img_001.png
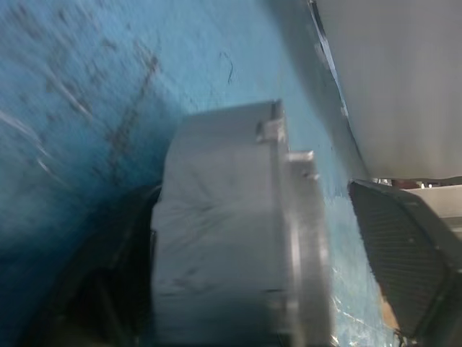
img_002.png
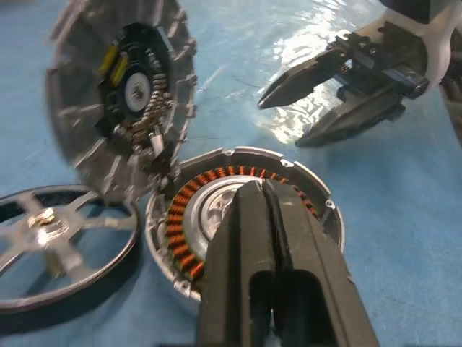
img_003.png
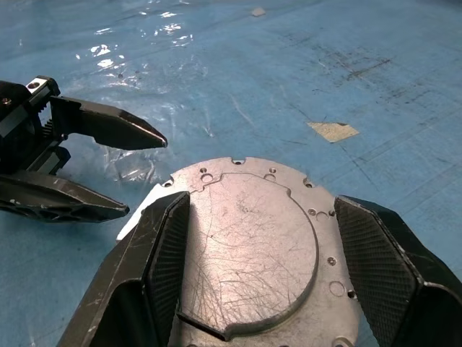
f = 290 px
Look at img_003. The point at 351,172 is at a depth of 18.0 cm.
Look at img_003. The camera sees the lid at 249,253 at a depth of 9.1 cm.
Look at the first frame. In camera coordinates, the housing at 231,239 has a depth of 6.1 cm.
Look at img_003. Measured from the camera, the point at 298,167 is 18.7 cm away.
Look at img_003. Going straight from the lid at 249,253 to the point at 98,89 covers 25.8 cm.
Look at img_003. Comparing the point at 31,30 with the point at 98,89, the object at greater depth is the point at 31,30.
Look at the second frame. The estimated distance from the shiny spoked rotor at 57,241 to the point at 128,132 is 6.1 cm.
